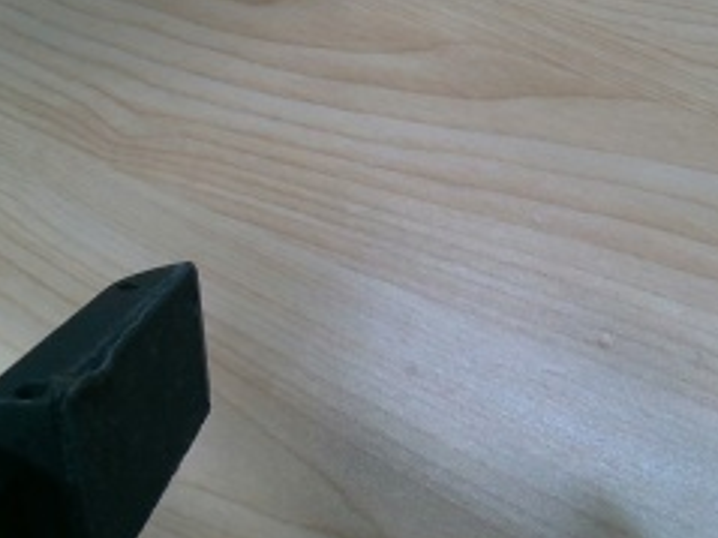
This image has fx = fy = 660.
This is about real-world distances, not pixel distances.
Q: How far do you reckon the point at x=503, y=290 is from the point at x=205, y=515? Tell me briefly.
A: About 0.076 m apart.
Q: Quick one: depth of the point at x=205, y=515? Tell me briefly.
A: Depth: 0.122 m.
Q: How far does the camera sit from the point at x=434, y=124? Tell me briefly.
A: It's roughly 0.173 m from the lens.
